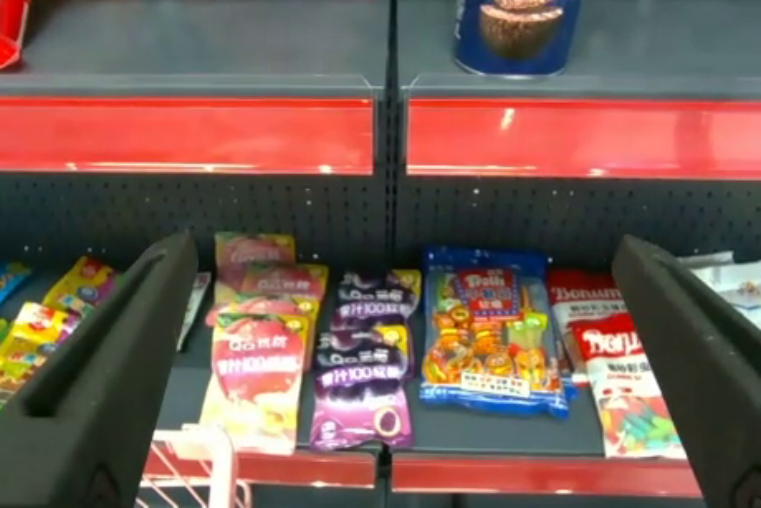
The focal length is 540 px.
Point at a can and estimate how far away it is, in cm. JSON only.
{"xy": [518, 4], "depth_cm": 26.2}
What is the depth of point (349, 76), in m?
0.29
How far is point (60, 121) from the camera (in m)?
0.29
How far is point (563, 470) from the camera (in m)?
0.57
